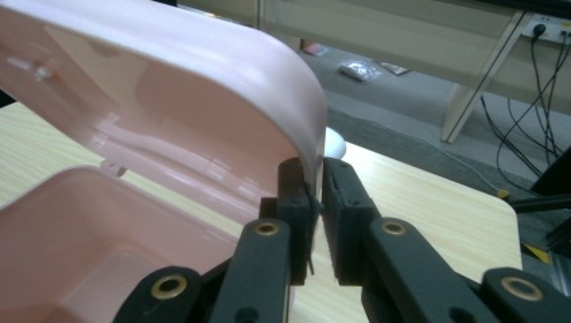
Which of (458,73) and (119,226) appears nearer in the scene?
(119,226)

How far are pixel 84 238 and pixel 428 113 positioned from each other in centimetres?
181.3

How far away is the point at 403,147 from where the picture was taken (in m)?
1.486

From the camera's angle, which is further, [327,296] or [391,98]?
[391,98]

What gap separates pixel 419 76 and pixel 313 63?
757 mm

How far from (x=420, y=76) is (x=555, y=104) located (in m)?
0.948

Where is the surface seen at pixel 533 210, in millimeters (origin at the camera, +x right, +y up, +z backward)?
(904, -179, -1055)

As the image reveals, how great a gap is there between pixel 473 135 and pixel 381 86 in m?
0.619

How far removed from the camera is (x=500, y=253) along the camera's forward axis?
0.364 m

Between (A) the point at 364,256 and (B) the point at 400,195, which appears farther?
(B) the point at 400,195

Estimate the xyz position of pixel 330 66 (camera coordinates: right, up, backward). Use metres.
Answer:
(0.321, 0.669, -2.064)

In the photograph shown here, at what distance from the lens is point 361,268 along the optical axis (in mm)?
76

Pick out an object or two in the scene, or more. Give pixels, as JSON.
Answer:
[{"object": "lid", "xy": [202, 86]}]

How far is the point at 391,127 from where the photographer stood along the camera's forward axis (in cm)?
160.1

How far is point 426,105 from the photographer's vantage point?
1.786 m

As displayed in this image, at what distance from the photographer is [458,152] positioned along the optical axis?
1.484 metres

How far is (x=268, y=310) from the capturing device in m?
0.047

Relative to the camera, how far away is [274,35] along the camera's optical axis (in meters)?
1.675
